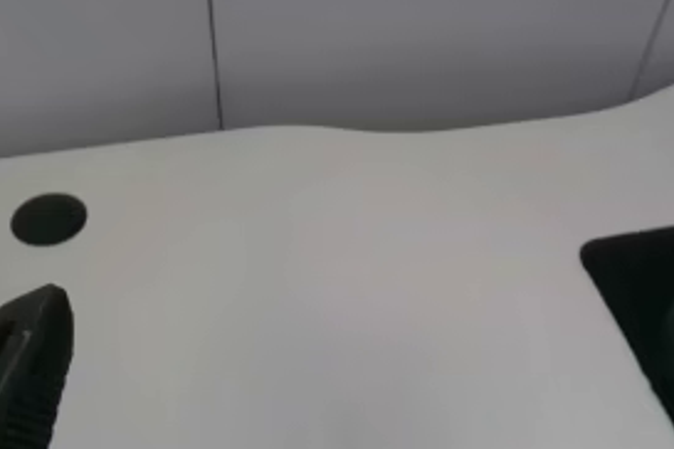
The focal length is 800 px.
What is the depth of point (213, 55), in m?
0.673
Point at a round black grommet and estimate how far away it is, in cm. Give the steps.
Pixel: (53, 213)
Opposite edges: (13, 219), (85, 219)
Apparent size = 85 - 13 = 72 px
True size ≈ 5.5 cm
Depth = focal length × true size / apparent size = 800 × 5.5 / 72 = 61.1 cm
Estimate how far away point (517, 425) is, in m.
0.517
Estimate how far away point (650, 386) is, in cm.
53.7
